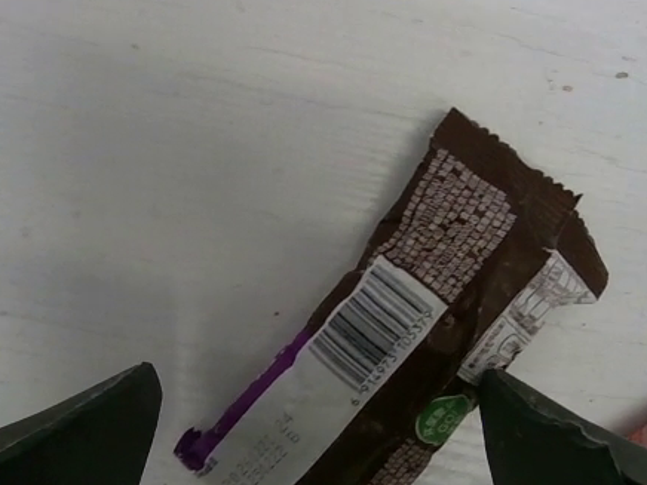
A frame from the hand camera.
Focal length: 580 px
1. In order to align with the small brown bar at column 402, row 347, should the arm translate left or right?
right
